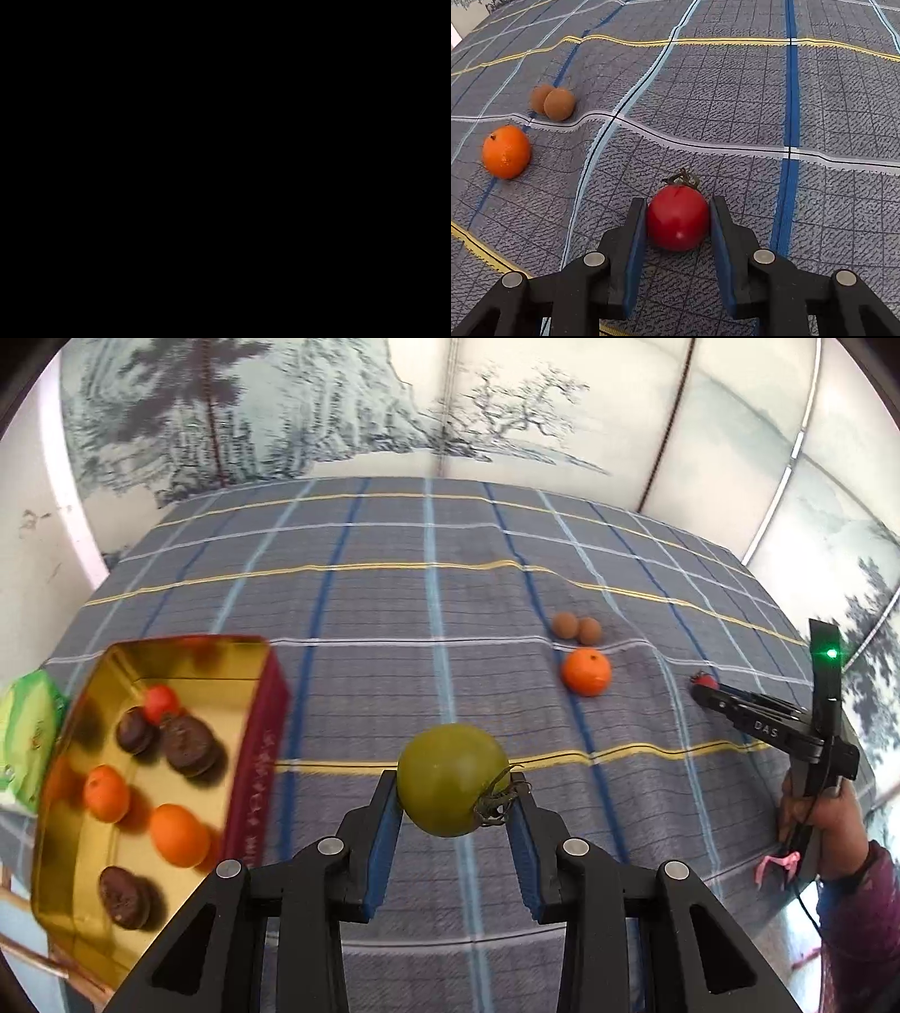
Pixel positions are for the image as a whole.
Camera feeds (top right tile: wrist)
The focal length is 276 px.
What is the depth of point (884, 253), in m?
0.090
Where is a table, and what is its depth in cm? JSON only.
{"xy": [859, 100], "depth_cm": 14.8}
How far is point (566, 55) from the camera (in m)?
0.261
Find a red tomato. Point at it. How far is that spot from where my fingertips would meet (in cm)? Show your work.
Where the fingertips would meet: at (679, 212), depth ≈ 12.9 cm
Red tomato: at (677, 224), depth ≈ 10.6 cm
Forward = object depth - fingertip depth = 10.6 - 12.9 = -2.3 cm
Right of the fingertips ≈ -0.1 cm
Down from the fingertips ≈ -0.2 cm
Distance = √(forward² + right² + down²) = √((-2.3)² + (-0.1)² + (-0.2)²) = 2.3 cm
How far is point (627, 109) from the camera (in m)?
0.170
